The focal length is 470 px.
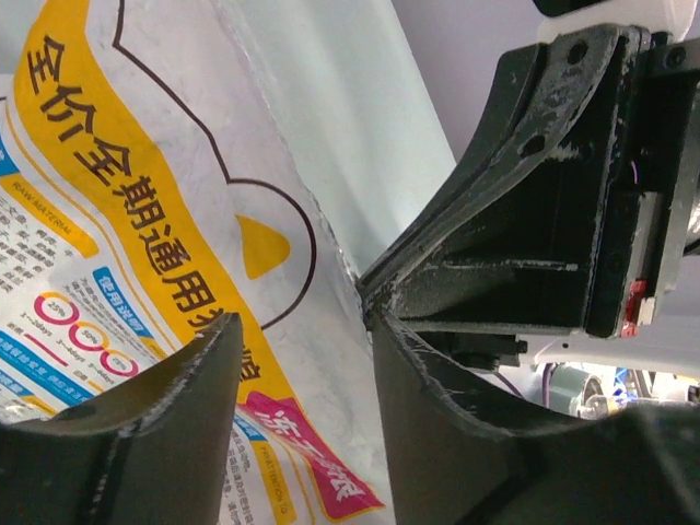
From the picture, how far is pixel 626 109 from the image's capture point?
16.1 cm

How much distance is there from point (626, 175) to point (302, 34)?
0.460 m

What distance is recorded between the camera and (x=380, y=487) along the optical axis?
20.2 cm

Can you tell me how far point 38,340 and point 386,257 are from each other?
0.516ft

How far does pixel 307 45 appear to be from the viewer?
0.539 m

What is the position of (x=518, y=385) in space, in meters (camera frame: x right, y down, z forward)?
(0.277, 0.204, 0.803)

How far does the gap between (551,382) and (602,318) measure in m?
0.786

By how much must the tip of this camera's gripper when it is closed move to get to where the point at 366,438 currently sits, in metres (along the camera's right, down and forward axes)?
(0.020, 0.048, 0.033)

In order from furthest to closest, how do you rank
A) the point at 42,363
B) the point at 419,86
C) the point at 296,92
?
the point at 419,86 > the point at 296,92 > the point at 42,363

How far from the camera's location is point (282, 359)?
170mm

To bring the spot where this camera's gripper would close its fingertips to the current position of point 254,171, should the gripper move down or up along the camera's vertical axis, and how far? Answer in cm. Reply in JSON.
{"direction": "up", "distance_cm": 4.7}

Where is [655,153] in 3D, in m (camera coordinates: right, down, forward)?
(0.100, -0.036, 0.163)

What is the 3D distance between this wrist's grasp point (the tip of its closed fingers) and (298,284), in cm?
1.5

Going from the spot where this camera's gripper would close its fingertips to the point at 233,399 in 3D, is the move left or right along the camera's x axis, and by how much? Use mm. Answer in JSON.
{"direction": "left", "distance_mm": 18}

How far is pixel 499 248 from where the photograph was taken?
0.174 meters

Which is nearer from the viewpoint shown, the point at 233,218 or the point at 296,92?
the point at 233,218

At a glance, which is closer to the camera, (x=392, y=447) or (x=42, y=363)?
(x=392, y=447)

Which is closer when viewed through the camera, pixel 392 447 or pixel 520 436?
pixel 520 436

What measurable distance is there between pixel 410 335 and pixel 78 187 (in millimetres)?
124

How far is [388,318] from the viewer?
0.134m

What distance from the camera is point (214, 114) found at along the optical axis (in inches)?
5.50

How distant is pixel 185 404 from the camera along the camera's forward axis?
0.080m

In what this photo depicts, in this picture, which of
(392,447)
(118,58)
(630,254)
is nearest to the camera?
(392,447)

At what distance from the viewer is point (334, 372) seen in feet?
0.555

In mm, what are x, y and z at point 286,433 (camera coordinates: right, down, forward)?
(-26, 70, 190)

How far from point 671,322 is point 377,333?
0.424 meters

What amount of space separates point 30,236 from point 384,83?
546 millimetres
